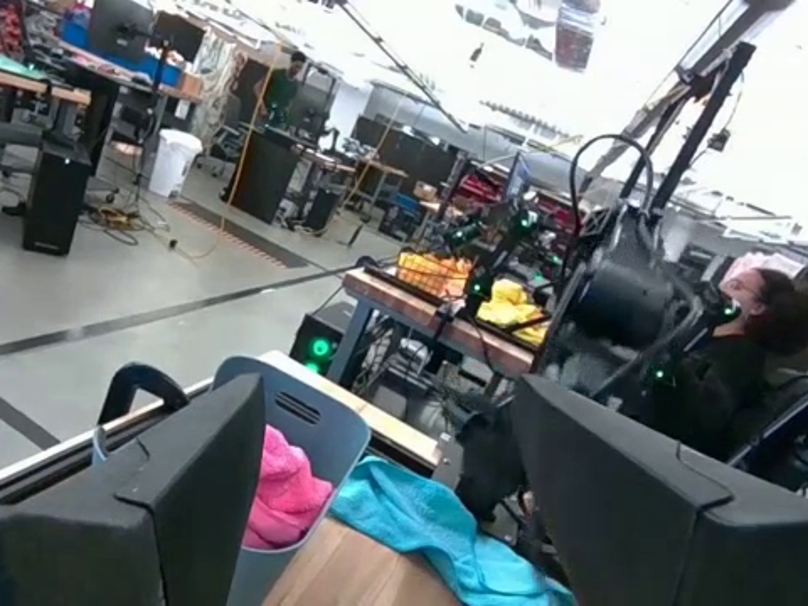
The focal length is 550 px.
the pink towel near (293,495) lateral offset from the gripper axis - Left 0.062 meters
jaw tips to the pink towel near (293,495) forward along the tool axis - 0.331 meters
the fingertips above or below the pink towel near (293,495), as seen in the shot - Above
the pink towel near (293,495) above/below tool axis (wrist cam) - Down 0.291 meters
